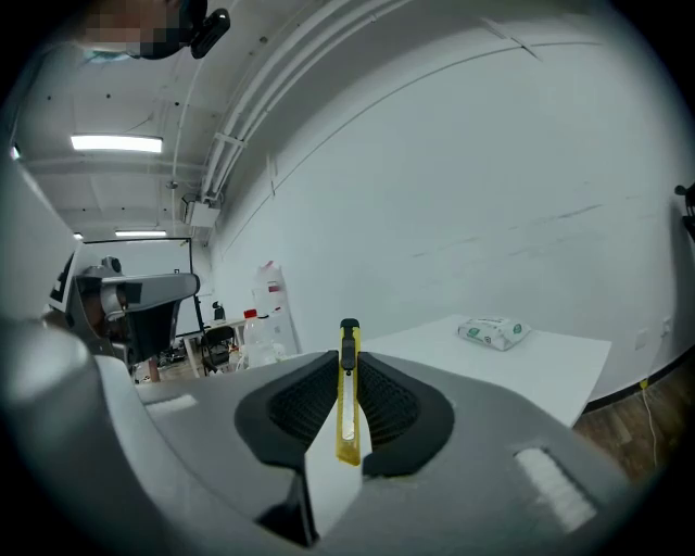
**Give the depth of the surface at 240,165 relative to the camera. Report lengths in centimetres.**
Roughly 215.7cm

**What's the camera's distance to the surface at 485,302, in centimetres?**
Roughly 58.7cm

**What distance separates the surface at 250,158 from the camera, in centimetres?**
Roughly 190.7cm

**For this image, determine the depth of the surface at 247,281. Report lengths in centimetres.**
Roughly 213.3cm

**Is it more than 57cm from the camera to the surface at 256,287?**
Yes

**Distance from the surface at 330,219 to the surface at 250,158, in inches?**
Roughly 81.2in

